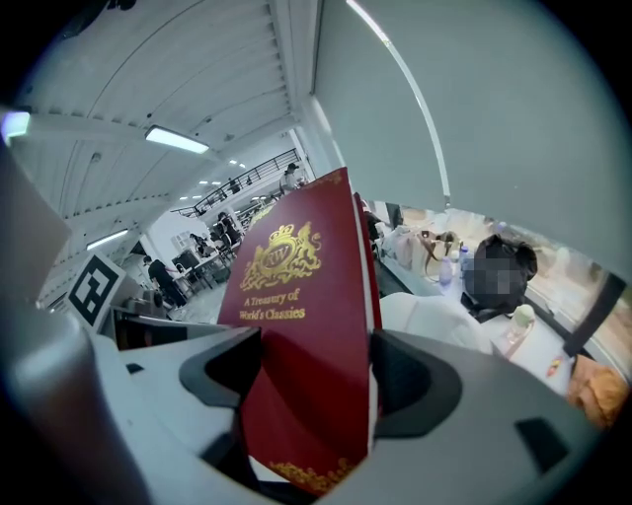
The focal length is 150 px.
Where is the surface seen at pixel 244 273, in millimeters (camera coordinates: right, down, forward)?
(-65, 17, 127)

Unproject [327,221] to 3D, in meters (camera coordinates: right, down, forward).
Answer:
(0.008, -0.025, 0.110)

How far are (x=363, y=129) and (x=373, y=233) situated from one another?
1.007m

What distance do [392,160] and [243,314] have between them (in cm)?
130.3

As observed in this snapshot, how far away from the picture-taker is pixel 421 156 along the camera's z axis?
0.667 meters

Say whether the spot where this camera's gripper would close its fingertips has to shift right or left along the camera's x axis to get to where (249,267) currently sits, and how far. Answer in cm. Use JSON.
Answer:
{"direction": "left", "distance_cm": 5.3}

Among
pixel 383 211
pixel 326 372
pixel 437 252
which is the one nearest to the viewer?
pixel 326 372

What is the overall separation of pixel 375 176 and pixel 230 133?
8.758 feet

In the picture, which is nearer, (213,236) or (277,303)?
(277,303)

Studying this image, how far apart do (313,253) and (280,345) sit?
2.51 inches

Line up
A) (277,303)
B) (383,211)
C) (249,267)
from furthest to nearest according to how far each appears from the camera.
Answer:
(383,211), (249,267), (277,303)

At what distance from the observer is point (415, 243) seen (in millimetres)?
842

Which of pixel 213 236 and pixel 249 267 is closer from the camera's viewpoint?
pixel 249 267

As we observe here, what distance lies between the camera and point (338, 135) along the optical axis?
5.483ft

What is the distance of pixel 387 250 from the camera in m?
1.118

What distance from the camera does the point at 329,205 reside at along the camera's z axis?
11.6 cm

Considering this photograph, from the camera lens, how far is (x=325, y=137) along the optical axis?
6.270 ft

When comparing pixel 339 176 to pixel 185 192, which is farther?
pixel 185 192

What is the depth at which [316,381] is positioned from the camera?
65 mm

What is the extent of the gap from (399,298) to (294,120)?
347.9 cm

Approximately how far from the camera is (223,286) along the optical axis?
3.309m

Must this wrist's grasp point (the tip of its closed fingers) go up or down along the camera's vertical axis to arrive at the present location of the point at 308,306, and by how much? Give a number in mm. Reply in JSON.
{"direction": "up", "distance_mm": 22}

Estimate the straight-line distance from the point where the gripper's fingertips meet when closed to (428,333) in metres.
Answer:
0.770

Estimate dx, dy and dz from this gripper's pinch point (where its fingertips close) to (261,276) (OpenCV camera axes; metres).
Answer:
(-0.038, -0.036, 0.010)

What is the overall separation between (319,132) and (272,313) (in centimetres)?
261.8

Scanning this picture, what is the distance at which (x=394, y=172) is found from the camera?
3.280 ft

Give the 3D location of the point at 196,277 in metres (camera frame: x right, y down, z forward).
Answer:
(-3.549, 0.662, 3.688)
